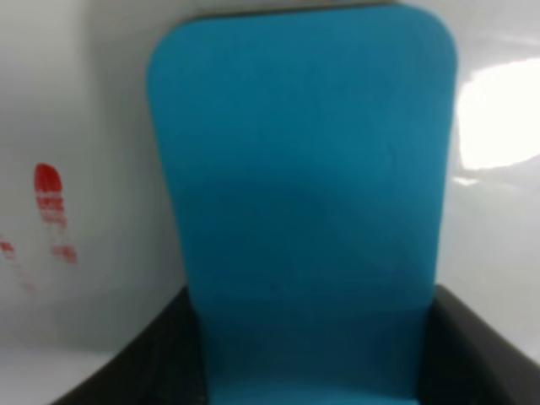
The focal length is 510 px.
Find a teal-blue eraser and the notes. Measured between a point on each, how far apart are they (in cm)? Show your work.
Teal-blue eraser: pixel (304, 186), depth: about 9.3 cm
Notes: pixel (50, 212), depth: about 11.1 cm
Offset across the image: about 5.3 cm
Depth offset = 11.1 - 9.3 = 1.8 cm
Total distance = sqrt(offset across the image^2 + depth offset^2) = sqrt(5.3^2 + 1.8^2) = 5.6 cm
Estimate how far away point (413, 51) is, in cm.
8.4
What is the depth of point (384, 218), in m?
0.10
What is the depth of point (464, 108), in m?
0.11
